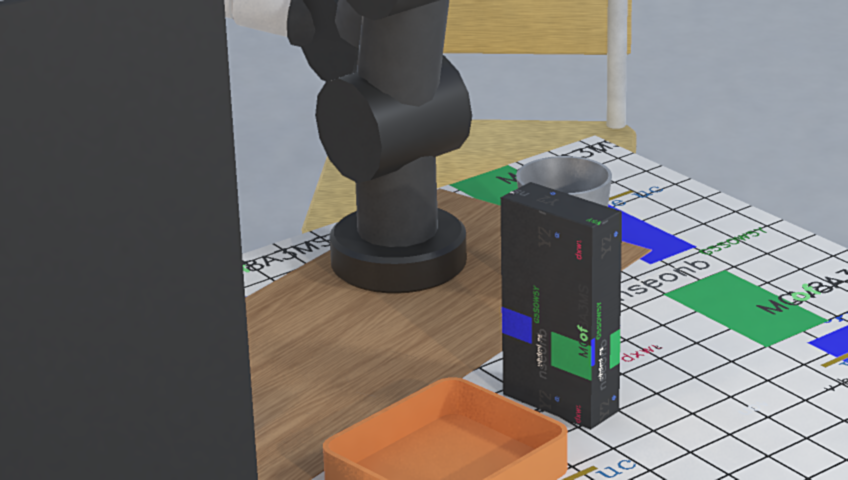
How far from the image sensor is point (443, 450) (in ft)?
5.43

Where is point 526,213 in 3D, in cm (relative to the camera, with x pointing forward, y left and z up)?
(164.8, -7.8, 2.0)

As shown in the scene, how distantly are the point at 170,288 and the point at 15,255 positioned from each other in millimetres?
111

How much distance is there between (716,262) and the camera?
76.46 inches

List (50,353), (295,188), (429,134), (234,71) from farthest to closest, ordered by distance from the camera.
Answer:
(234,71)
(295,188)
(429,134)
(50,353)

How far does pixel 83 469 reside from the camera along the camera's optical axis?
137.7cm

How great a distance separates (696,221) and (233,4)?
1.656 ft

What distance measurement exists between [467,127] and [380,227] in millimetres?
116

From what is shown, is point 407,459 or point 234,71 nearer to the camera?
point 407,459

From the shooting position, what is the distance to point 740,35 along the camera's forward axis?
4792 mm

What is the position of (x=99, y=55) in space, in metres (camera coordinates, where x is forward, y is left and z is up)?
(1.277, 0.191, 0.109)

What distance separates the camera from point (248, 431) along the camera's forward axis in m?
1.44

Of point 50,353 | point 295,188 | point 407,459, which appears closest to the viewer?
point 50,353

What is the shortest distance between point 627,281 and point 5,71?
2.619ft

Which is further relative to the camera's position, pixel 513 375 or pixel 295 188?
pixel 295 188

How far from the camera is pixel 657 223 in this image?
2019mm

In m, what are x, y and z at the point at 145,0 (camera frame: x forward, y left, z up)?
(1.281, 0.165, 0.142)

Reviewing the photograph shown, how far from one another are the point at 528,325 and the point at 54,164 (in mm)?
515

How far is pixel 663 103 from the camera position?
14.583 feet

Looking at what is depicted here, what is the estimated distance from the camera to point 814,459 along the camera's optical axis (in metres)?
1.64

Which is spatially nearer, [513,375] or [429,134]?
[513,375]

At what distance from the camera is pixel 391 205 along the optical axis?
1888mm

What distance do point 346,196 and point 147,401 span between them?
1.58m
